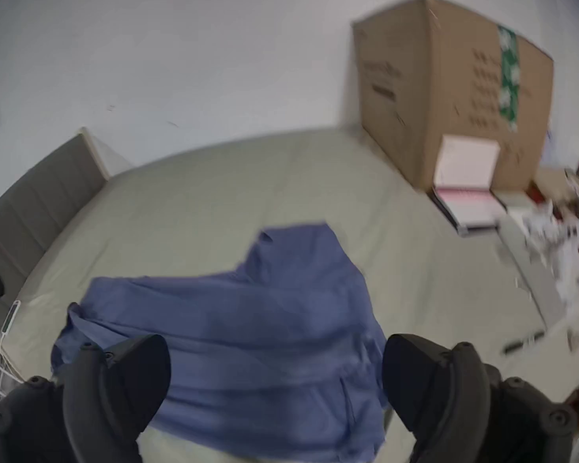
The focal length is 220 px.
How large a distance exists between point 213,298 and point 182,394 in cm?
17.7

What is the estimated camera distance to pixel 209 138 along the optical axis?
1.024 metres

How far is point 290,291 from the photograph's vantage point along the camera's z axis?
0.369m

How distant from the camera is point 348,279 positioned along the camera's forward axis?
14.49 inches

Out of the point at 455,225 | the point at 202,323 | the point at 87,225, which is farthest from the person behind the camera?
the point at 87,225

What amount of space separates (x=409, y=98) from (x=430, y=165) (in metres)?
0.190

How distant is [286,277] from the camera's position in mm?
393

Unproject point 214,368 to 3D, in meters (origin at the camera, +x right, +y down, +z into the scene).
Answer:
(-0.107, 0.200, 0.275)

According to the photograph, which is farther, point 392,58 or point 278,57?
point 278,57

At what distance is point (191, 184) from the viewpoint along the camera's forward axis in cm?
73.3

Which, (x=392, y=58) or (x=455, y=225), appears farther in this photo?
(x=392, y=58)

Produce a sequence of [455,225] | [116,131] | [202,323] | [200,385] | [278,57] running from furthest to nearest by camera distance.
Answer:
1. [116,131]
2. [278,57]
3. [455,225]
4. [202,323]
5. [200,385]

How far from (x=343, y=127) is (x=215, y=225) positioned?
800mm

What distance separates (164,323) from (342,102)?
1077mm

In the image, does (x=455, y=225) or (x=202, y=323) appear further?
(x=455, y=225)

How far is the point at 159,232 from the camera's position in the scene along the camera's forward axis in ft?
1.784

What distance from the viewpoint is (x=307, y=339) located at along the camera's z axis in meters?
0.300

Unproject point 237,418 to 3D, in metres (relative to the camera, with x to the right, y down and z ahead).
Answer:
(-0.063, 0.240, 0.216)

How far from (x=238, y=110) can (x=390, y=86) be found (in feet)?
2.218

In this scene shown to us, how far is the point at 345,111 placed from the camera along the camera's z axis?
0.957 meters

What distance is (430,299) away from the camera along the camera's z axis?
1.052 ft

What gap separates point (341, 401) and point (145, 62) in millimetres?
1355

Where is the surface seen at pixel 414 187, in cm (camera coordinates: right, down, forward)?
(35.0, -12.3, 55.8)
